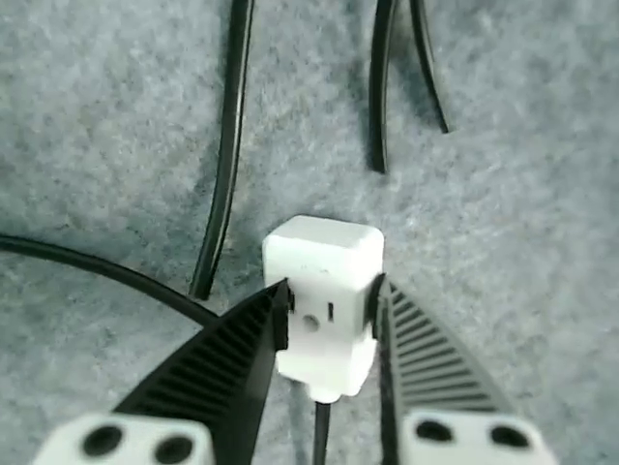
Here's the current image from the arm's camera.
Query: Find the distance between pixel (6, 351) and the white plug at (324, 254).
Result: 0.115 meters
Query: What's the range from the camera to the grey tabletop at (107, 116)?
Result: 0.111 meters
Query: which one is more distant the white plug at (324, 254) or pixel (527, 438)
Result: The white plug at (324, 254)
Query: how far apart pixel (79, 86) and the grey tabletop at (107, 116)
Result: 0.009 meters
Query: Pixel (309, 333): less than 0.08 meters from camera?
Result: No
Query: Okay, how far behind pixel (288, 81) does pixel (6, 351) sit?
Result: 0.038 meters
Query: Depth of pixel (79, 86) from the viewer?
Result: 0.108 meters
